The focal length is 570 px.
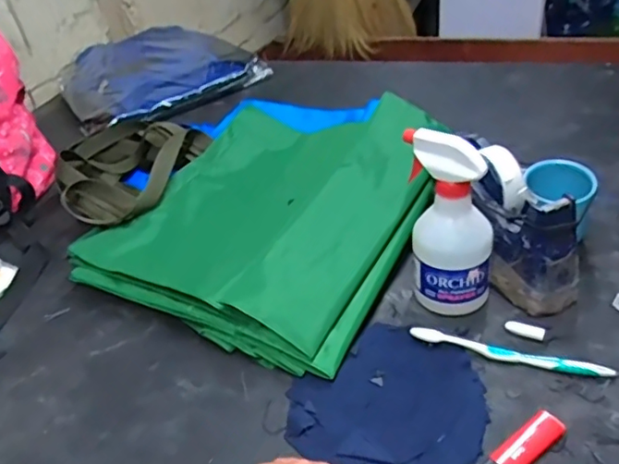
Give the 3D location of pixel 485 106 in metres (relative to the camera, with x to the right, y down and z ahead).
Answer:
(0.287, -0.204, 0.927)

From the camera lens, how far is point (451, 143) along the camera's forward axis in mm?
515

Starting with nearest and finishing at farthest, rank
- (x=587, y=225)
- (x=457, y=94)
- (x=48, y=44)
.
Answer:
(x=587, y=225)
(x=457, y=94)
(x=48, y=44)

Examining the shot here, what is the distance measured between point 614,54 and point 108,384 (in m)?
1.582

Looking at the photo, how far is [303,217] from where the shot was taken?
0.638 m

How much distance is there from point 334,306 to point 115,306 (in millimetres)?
278

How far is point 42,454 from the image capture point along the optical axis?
1.720 ft

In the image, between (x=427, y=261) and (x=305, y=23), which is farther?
(x=305, y=23)

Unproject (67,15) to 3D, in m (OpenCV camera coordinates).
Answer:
(-0.555, -0.498, 1.306)

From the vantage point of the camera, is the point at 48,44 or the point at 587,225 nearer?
the point at 587,225

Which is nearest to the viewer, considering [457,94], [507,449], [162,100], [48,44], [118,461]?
[507,449]

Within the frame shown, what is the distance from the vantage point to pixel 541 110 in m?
0.923

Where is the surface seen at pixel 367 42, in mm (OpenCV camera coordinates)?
(187, -613, 1845)

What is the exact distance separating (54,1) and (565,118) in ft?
3.591

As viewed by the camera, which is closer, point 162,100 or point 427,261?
point 427,261

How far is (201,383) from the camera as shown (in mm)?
567

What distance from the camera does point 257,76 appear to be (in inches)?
45.66

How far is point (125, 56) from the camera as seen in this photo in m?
1.271

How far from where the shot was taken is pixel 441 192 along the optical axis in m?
0.544

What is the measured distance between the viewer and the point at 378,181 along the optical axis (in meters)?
0.676

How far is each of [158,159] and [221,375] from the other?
0.374m

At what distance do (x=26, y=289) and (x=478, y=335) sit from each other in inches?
21.67

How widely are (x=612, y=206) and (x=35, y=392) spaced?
694mm
